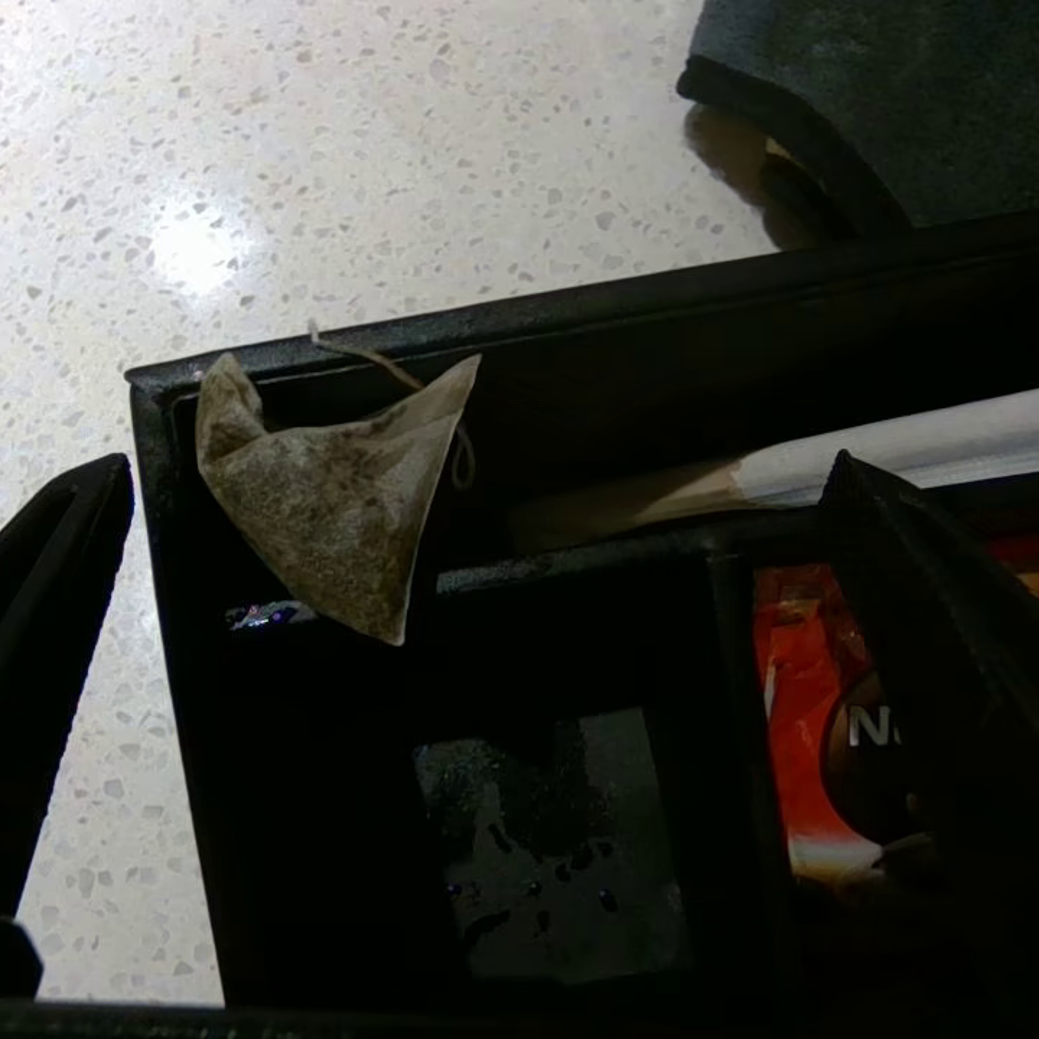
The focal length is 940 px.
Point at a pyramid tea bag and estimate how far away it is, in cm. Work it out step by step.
Position in the image: (331, 497)
Edge pixels: (200, 471), (442, 501)
Size in pixels = √((442 − 200)² + (501 − 471)²) = 244 px
Actual size ≈ 3.3 cm
Distance from the camera = focal length × actual size / size in pixels = 940 × 3.3 / 244 = 12.7 cm
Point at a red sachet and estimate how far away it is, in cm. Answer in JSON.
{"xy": [807, 678], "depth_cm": 15.3}
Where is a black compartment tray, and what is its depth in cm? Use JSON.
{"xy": [634, 325], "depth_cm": 13.4}
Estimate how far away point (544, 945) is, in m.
0.186
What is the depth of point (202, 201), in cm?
24.6
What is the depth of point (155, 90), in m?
0.256
